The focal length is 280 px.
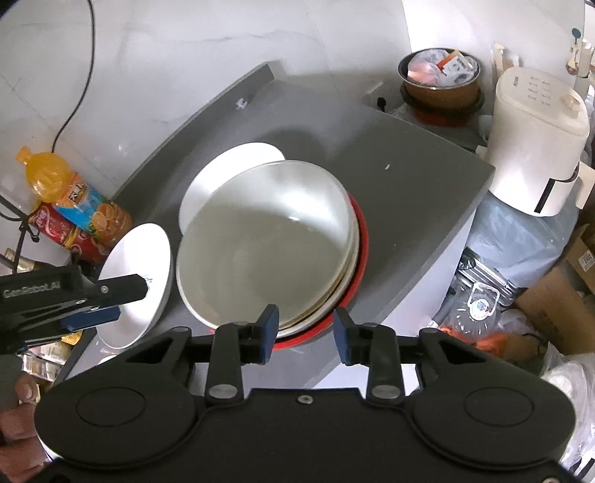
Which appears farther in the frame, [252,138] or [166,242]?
[252,138]

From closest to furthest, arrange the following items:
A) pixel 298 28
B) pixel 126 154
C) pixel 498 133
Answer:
pixel 498 133
pixel 126 154
pixel 298 28

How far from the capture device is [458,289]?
769mm

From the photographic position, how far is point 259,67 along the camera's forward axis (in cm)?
51.3

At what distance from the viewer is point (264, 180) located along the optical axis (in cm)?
24.8

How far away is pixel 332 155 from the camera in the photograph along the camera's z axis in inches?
14.50

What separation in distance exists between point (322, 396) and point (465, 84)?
0.73 metres

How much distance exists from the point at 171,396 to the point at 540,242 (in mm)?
653

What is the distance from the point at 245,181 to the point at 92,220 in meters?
0.36

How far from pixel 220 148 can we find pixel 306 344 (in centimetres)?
38.9

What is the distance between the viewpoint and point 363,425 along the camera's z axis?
1.80 inches

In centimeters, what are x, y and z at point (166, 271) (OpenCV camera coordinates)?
(-18.7, 3.5, 33.5)

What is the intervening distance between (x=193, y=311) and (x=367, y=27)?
83.9 cm

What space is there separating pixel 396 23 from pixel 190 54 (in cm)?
66.5

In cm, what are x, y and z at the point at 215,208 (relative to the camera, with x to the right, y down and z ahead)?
(-8.6, -3.5, 25.2)

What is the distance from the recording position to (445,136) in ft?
1.99

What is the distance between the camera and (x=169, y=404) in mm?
47

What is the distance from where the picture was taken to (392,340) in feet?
0.27

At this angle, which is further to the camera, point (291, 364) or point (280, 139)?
point (280, 139)

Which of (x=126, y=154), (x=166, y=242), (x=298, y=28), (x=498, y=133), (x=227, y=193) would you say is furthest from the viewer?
(x=298, y=28)

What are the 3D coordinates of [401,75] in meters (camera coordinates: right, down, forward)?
(0.252, -0.448, 0.600)

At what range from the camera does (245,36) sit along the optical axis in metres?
0.46

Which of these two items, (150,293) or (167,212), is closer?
(150,293)
